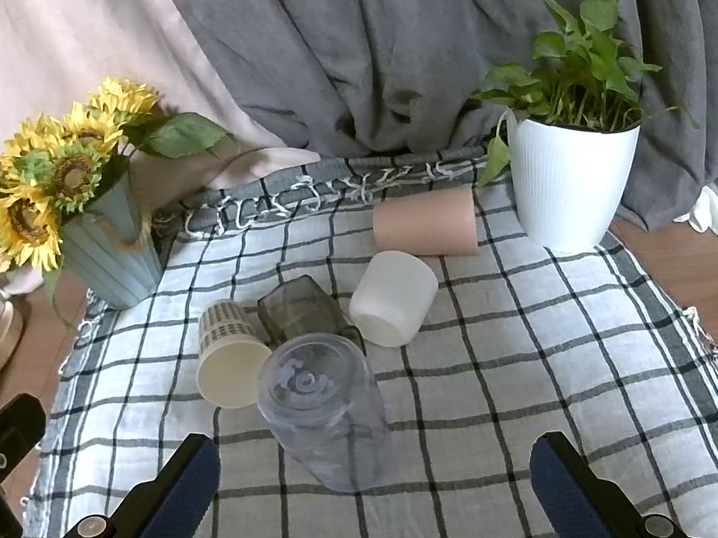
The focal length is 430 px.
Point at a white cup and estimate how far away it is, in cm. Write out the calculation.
Pixel: (396, 291)
Edge pixels: (370, 342), (414, 256)
Size in pixels = √((414 - 370)² + (342 - 256)²) = 97 px
True size ≈ 8.4 cm
Distance from the camera = focal length × true size / size in pixels = 430 × 8.4 / 97 = 37.2 cm
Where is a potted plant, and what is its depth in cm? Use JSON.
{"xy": [570, 153], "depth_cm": 33.2}
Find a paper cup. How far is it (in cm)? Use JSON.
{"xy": [231, 350], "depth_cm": 33.2}
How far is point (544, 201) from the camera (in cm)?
39.5
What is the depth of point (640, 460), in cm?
26.7
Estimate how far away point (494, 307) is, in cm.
39.8
